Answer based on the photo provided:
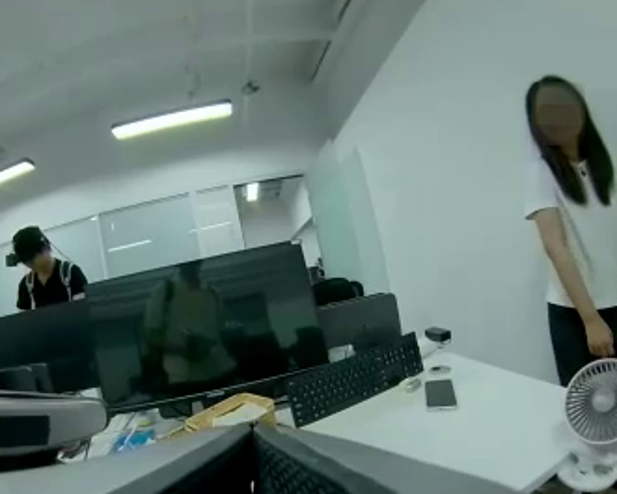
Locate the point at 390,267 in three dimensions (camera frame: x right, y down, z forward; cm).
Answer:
(70.0, 16.6, 240.1)

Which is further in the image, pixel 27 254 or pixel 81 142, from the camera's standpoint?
pixel 81 142

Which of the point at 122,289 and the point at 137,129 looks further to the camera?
the point at 137,129

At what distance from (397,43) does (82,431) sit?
7.988 feet

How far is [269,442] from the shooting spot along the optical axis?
8.3 centimetres

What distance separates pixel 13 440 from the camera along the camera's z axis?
0.082 meters

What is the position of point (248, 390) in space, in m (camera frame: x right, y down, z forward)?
(-0.142, 0.360, 0.636)

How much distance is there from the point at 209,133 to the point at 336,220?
1.790 m

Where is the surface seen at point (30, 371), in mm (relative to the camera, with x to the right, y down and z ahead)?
(-879, 381, 576)

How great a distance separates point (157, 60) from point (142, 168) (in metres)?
1.193

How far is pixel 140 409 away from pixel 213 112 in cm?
267.8

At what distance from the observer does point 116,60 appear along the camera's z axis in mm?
2065

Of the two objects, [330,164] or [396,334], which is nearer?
[396,334]

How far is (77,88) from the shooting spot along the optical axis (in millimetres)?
2154

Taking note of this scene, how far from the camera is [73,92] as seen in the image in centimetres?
217.5

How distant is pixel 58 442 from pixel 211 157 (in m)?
3.348

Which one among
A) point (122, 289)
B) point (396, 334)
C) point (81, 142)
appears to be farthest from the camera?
point (81, 142)

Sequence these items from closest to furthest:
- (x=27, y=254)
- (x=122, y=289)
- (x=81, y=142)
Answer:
(x=122, y=289)
(x=27, y=254)
(x=81, y=142)

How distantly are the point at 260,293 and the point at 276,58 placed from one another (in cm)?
328.6

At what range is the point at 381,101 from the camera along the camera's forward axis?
2178 millimetres

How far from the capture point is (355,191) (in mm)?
2695

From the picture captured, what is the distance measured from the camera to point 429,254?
189.2 centimetres

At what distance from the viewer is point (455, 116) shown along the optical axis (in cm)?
149.0
